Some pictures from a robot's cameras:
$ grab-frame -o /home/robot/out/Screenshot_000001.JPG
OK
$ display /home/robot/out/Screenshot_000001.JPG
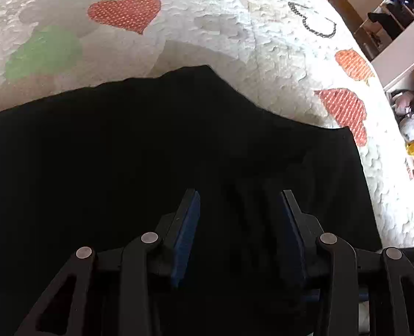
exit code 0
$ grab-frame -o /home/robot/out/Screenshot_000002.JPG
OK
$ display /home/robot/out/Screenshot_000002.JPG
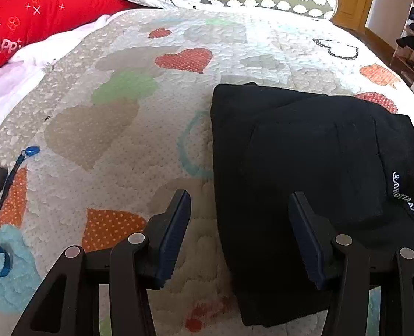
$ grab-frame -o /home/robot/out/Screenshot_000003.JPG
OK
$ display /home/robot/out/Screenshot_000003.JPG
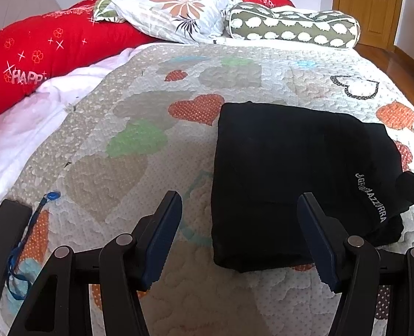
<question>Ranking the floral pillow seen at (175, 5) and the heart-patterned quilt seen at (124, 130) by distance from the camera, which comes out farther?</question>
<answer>The floral pillow.</answer>
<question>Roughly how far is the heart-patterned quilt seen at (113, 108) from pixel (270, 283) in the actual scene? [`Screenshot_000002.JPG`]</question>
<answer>Approximately 247 mm.</answer>
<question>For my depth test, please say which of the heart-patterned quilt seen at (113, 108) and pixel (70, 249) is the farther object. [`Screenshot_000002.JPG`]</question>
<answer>The heart-patterned quilt seen at (113, 108).</answer>
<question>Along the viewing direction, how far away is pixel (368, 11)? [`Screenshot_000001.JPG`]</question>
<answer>Approximately 1558 mm.</answer>
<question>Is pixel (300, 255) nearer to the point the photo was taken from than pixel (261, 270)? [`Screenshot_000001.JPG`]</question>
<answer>Yes.</answer>
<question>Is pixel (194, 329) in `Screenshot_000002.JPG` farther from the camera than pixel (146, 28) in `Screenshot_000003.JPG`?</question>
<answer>No.</answer>
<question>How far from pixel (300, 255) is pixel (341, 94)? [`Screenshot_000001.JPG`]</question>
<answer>Approximately 260 mm.</answer>
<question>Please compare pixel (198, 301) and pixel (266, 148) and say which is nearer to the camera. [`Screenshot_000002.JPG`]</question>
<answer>Pixel (198, 301).</answer>
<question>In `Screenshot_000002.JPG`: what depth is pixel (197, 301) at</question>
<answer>Approximately 132 mm.</answer>
